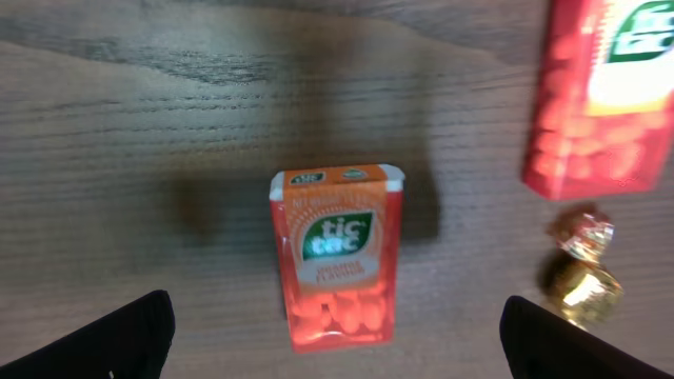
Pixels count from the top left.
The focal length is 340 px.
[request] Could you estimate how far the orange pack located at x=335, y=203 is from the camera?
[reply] About 9.8cm.
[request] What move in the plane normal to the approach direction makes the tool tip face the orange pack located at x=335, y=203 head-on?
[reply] Adjust 0.0cm right and 2.8cm up.
